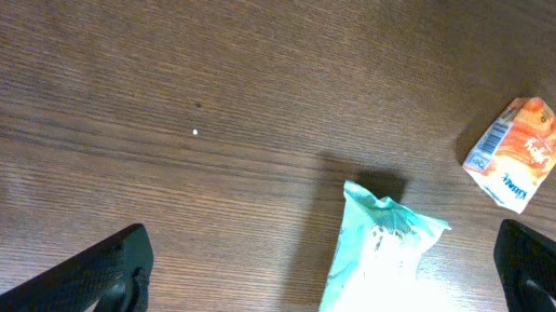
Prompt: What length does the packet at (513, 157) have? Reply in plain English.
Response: I'd guess 8.0 cm.

